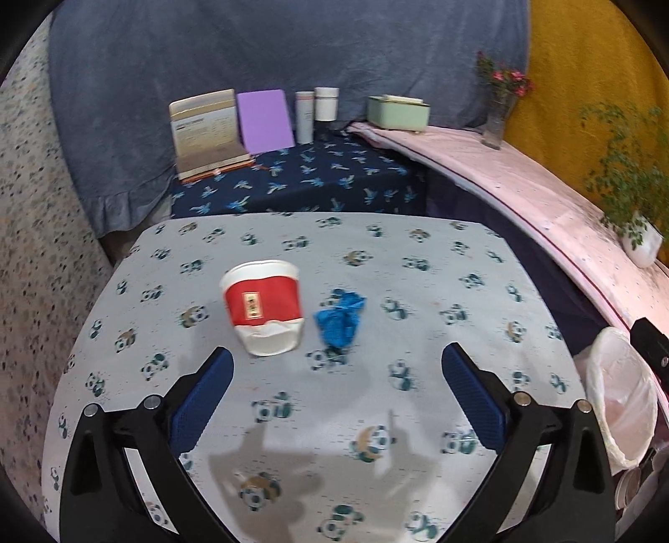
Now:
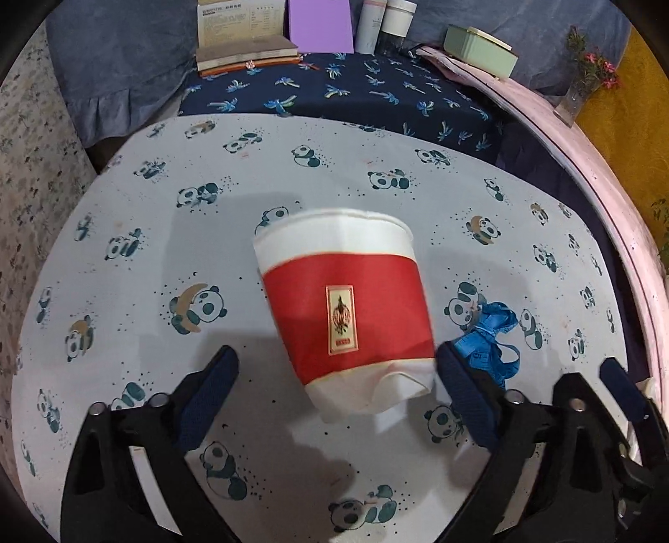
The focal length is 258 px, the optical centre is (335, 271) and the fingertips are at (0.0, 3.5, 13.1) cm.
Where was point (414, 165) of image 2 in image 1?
[314, 231]
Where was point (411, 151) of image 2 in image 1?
[313, 222]
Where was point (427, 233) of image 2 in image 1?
[314, 268]
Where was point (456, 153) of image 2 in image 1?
[350, 214]
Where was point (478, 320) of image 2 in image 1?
[337, 303]
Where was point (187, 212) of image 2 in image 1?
[187, 275]
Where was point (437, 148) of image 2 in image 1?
[334, 215]
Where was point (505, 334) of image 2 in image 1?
[356, 309]
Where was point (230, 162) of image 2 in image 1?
[207, 247]
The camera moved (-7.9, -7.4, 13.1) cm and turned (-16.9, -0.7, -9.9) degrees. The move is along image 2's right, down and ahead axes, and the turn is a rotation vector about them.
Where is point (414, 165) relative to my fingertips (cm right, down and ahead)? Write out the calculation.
In image 1: (314, 231)
Lens distortion: too large to triangulate
Depth by eye ~ 21.3 cm
Right of the camera ~ 7.3 cm
Down from the camera ~ -9.7 cm
Offset = (right, down, depth) - fingertips = (7.3, -9.7, 21.3) - (0.0, 3.5, 13.1) = (7.3, -13.2, 8.2) cm
Between the fingers? no
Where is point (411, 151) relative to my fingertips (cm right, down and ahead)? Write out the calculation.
In image 1: (313, 222)
Lens distortion: too large to triangulate
Depth by eye ~ 22.4 cm
Right of the camera ~ 7.4 cm
Down from the camera ~ -11.7 cm
Offset = (right, down, depth) - fingertips = (7.4, -11.7, 22.4) - (0.0, 3.5, 13.1) = (7.4, -15.2, 9.3) cm
Between the fingers? no
